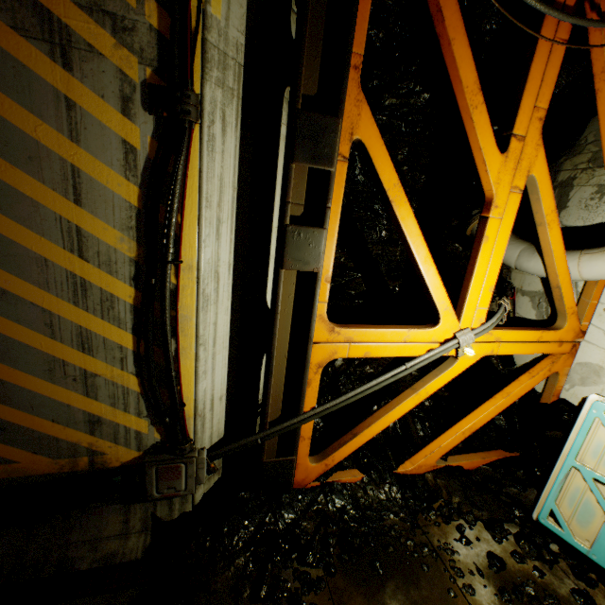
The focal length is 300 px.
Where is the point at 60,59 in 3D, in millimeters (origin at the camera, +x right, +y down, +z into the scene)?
(-1841, -1848, 2297)

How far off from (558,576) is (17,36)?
25.0 ft

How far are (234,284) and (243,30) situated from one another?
2407 mm

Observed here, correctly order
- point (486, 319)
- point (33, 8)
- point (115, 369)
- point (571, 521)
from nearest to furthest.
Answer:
point (33, 8)
point (115, 369)
point (571, 521)
point (486, 319)

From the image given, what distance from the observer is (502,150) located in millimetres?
3609

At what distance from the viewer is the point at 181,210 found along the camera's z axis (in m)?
2.79

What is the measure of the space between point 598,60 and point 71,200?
594 centimetres

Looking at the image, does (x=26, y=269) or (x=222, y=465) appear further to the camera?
(x=222, y=465)

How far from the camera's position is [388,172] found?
10.7ft

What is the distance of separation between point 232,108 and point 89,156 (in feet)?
4.33

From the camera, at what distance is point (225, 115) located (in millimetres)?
2828

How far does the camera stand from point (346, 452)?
4.30m

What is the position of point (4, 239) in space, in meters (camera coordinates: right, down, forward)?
(-2.50, -0.53, 2.53)

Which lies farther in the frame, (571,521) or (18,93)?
(571,521)

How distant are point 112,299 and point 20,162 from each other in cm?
127

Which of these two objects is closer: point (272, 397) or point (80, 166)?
point (80, 166)

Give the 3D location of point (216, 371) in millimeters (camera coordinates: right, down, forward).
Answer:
(-1023, 810, 3576)

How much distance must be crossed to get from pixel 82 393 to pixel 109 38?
124 inches

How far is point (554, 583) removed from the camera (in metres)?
3.65

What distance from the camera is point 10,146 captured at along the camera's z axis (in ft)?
7.78

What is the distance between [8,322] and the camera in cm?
272

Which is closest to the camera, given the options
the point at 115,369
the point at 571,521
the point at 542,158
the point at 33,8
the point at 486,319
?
the point at 33,8

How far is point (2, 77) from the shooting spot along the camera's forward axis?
224 cm
